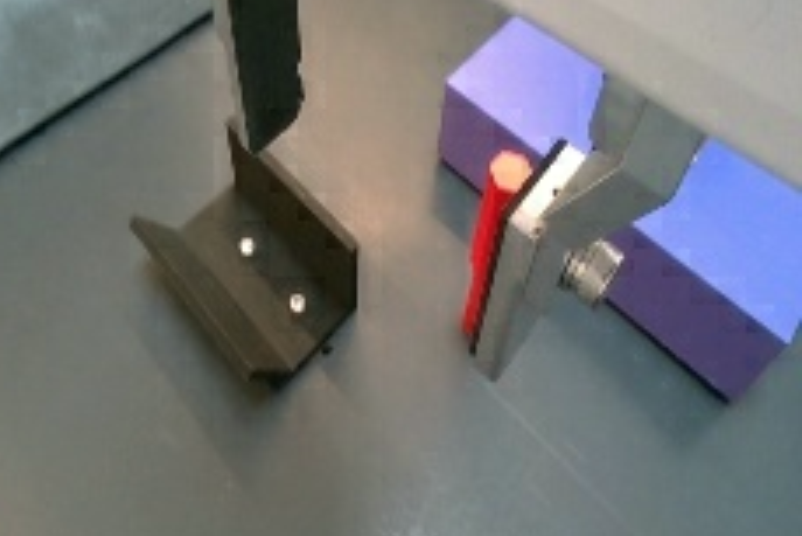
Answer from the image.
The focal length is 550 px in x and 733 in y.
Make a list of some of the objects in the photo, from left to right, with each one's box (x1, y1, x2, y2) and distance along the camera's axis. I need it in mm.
- black metal bracket: [130, 126, 357, 382]; 363 mm
- purple rectangular block: [441, 21, 802, 399]; 297 mm

